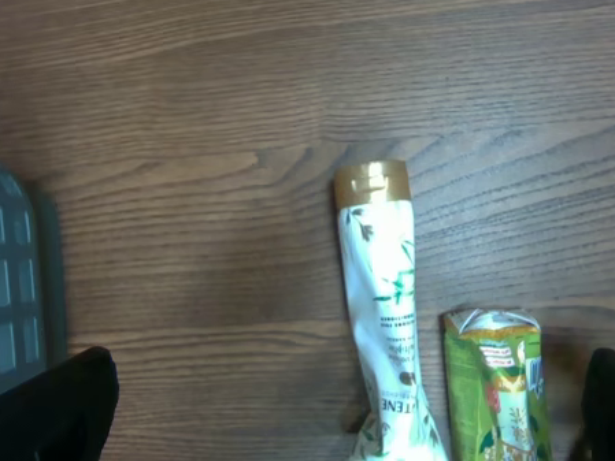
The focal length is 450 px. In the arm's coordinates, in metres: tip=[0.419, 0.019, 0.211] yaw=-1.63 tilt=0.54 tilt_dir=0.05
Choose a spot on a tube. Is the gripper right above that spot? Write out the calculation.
Tube: pixel (384, 309)
Going straight down, the gripper lands at: (358, 296)
Error right in the image ≈ 0.015 m
Error up in the image ≈ -0.007 m
Image right, in the arm's axes = (cos(yaw), sin(yaw)) = (cos(-1.63), sin(-1.63)) = (-0.059, -0.998)
Image up, in the arm's axes = (-sin(yaw), cos(yaw)) = (0.998, -0.059)
Move = error right · image right + error up · image up = 0.015 · (-0.059, -0.998) + (-0.007) · (0.998, -0.059) = (-0.008, -0.015) m
Target = tip + move = (0.419, 0.019) + (-0.008, -0.015) = (0.411, 0.004) m
Distance to move = √((-0.008)² + (-0.015)²) = 0.017 m
Lined up (within 0.02 m)? 0.017 < 0.02, so yes
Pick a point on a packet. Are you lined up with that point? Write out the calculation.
Packet: pixel (492, 387)
Going straight down, the gripper lands at: (358, 296)
Error right in the image ≈ 0.079 m
Error up in the image ≈ -0.053 m
Image right, in the arm's axes = (cos(yaw), sin(yaw)) = (cos(-1.63), sin(-1.63)) = (-0.059, -0.998)
Image up, in the arm's axes = (-sin(yaw), cos(yaw)) = (0.998, -0.059)
Move = error right · image right + error up · image up = 0.079 · (-0.059, -0.998) + (-0.053) · (0.998, -0.059) = (-0.058, -0.076) m
Target = tip + move = (0.419, 0.019) + (-0.058, -0.076) = (0.361, -0.057) m
Distance to move = √((-0.058)² + (-0.076)²) = 0.096 m
Lined up (within 0.02 m)? 0.096 ≥ 0.02, so no
